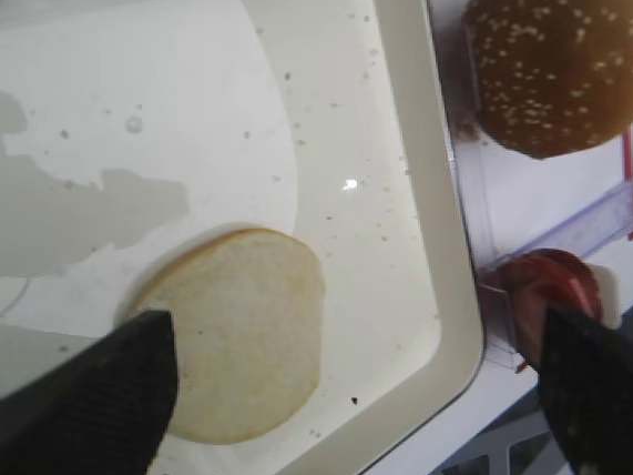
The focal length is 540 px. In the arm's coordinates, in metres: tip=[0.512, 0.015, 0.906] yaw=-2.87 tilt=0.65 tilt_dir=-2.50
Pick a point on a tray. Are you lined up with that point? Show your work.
Tray: at (299, 127)
Going straight down, the gripper lands at: (194, 262)
Error right in the picture ≈ 0.051 m
Error up in the picture ≈ 0.051 m
Picture right, in the arm's axes = (cos(yaw), sin(yaw)) = (cos(-2.87), sin(-2.87)) = (-0.963, -0.268)
Picture up, in the arm's axes = (-sin(yaw), cos(yaw)) = (0.268, -0.963)
Move = error right × picture right + error up × picture up = 0.051 × (-0.963, -0.268) + 0.051 × (0.268, -0.963) = (-0.035, -0.063) m
Target = tip + move = (0.512, 0.015) + (-0.035, -0.063) = (0.477, -0.048) m
Distance to move = √((-0.035)² + (-0.063)²) = 0.072 m
Lined up (within 0.02 m)? 0.072 ≥ 0.02, so no
